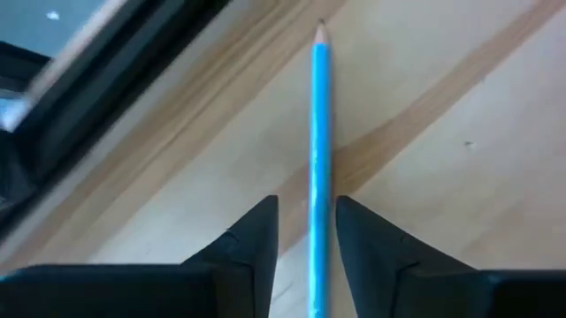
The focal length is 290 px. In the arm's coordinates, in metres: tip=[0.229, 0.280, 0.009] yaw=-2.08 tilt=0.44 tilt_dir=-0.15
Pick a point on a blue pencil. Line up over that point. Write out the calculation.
Blue pencil: at (319, 159)
Where the gripper would land: (312, 210)
Gap right in the image ≈ 0.004 m
Gap up in the image ≈ 0.020 m
Image right, in the arm's axes = (cos(yaw), sin(yaw)) = (cos(-2.08), sin(-2.08)) = (-0.487, -0.873)
Image up, in the arm's axes = (-sin(yaw), cos(yaw)) = (0.873, -0.487)
Move = gap right × image right + gap up × image up = 0.004 × (-0.487, -0.873) + 0.020 × (0.873, -0.487) = (0.016, -0.013) m
New position = tip + move = (0.229, 0.280) + (0.016, -0.013) = (0.245, 0.267) m
Length of the move = √(0.016² + (-0.013)²) = 0.021 m
Lined up before moving (within 0.02 m)? 0.021 ≥ 0.02, so no
